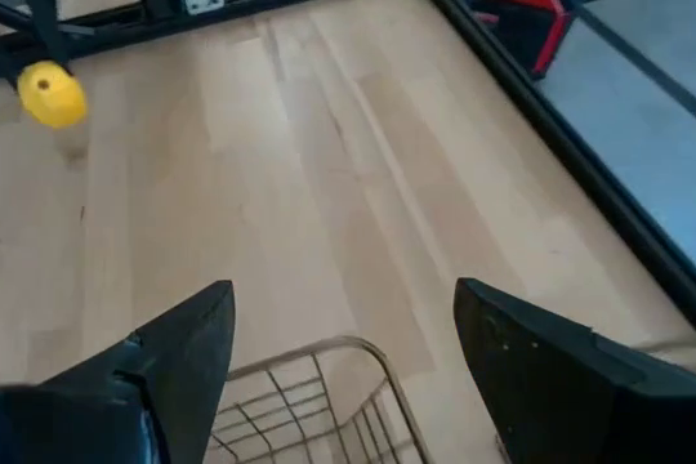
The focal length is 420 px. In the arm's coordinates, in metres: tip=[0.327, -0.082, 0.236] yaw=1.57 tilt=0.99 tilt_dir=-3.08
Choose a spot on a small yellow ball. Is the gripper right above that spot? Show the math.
Small yellow ball: at (52, 98)
Spot straight below the gripper: (347, 449)
Error right in the image: about -0.217 m
Error up in the image: about 0.230 m
Image right, in the arm's axes = (cos(yaw), sin(yaw)) = (cos(1.57), sin(1.57)) = (0.001, 1.000)
Image up, in the arm's axes = (-sin(yaw), cos(yaw)) = (-1.000, 0.001)
Move = error right * image right + error up * image up = -0.217 * (0.001, 1.000) + 0.230 * (-1.000, 0.001) = (-0.230, -0.217) m
Goal = tip + move = (0.327, -0.082) + (-0.230, -0.217) = (0.097, -0.299) m
Length of the move = sqrt((-0.230)^2 + (-0.217)^2) = 0.316 m
Lined up (within 0.02 m)? 0.316 >= 0.02, so no
